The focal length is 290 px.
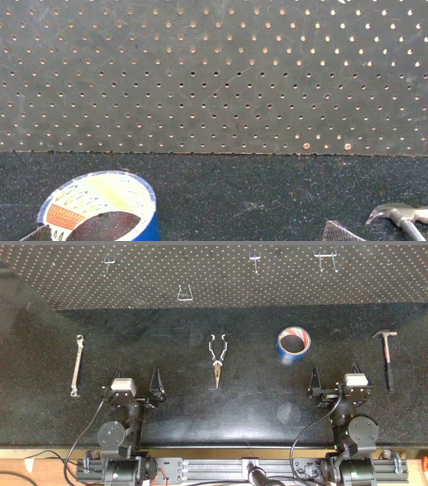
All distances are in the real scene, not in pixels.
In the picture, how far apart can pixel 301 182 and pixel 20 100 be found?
1.127 ft

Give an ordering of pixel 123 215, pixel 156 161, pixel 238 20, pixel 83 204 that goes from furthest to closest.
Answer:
pixel 156 161, pixel 238 20, pixel 123 215, pixel 83 204

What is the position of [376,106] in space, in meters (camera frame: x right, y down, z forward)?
(0.185, -0.016, 0.354)

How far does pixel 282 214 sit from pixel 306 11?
0.670ft

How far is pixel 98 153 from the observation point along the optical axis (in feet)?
1.189

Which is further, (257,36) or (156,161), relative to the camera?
(156,161)

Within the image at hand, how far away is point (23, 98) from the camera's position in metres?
0.331

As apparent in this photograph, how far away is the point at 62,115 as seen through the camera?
34.2cm

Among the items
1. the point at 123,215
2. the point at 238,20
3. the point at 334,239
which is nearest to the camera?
the point at 334,239

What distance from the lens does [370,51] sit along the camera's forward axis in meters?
0.328

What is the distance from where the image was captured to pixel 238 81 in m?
0.333

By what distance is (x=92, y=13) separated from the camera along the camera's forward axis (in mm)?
298

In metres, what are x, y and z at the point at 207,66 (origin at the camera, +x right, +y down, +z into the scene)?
(-0.008, -0.059, 0.325)

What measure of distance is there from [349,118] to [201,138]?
177 mm

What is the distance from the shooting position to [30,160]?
34.3 centimetres

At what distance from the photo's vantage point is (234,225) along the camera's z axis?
27.4 centimetres

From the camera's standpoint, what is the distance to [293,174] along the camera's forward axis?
13.53 inches

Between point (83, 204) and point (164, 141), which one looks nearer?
point (83, 204)

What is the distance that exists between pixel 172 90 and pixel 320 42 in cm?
16.6

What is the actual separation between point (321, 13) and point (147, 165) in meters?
0.252

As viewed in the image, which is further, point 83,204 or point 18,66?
point 18,66

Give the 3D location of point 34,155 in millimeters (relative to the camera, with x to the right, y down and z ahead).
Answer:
(-232, 45, 352)

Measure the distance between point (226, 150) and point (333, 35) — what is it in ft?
0.569
